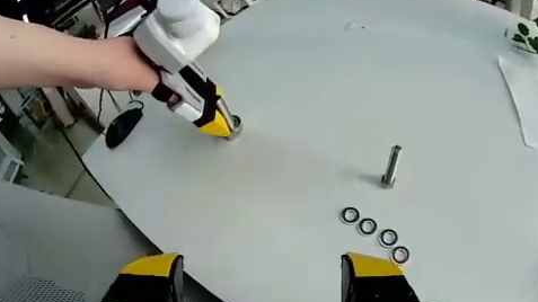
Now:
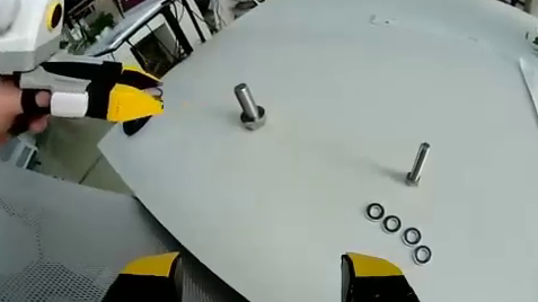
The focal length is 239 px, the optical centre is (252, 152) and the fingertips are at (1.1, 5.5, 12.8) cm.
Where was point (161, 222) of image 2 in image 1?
[145, 234]
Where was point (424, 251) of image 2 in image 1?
[402, 251]
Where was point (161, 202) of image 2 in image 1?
[144, 215]
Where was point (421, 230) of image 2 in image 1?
[397, 231]
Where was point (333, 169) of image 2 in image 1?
[308, 176]
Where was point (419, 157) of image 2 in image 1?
[391, 159]
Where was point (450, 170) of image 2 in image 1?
[426, 170]
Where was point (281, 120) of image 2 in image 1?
[257, 128]
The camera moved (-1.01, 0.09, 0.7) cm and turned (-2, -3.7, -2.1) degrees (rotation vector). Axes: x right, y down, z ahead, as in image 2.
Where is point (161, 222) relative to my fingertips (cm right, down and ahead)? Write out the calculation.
Match in image 1: (145, 234)
Lens distortion: too large to triangulate
Depth ≈ 29.5 cm
Right of the camera ≈ -12.2 cm
Down from the camera ≈ 9.5 cm
From the fingertips = (right, down, depth) - fingertips = (-12.2, 9.5, 29.5) - (1.1, 5.5, 12.8) = (-13.3, 4.0, 16.7) cm
Is that point where the fingertips would close? no
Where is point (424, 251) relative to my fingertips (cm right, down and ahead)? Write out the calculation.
Match in image 1: (402, 251)
Lens distortion: too large to triangulate
Depth ≈ 16.7 cm
Right of the camera ≈ 16.1 cm
Down from the camera ≈ 9.3 cm
From the fingertips = (right, down, depth) - fingertips = (16.1, 9.3, 16.7) - (1.1, 5.5, 12.8) = (15.0, 3.8, 3.9) cm
Is that point where the fingertips would close? no
